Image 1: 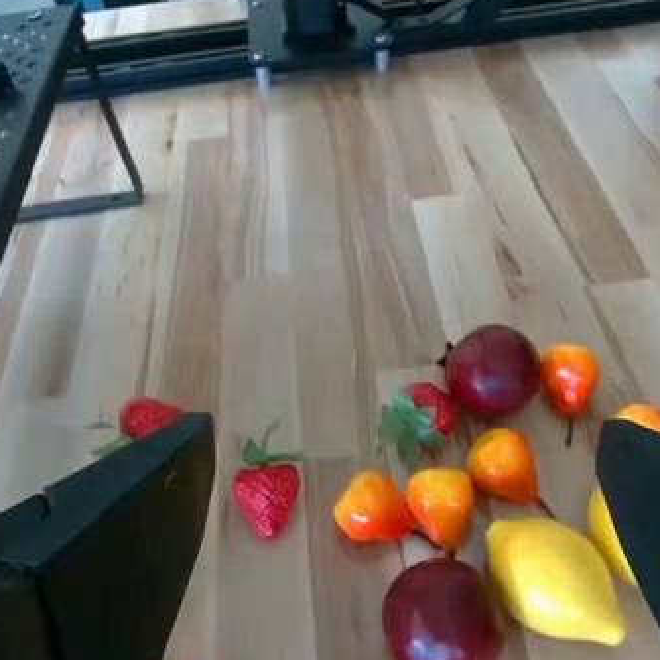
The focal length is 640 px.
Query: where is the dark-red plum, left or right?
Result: Right.
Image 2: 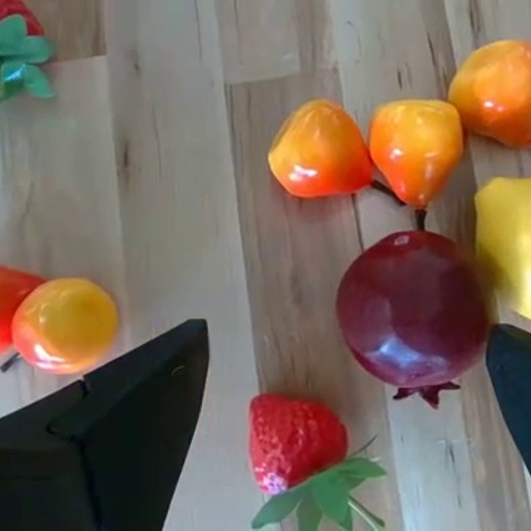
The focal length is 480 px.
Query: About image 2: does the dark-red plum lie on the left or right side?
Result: Right.
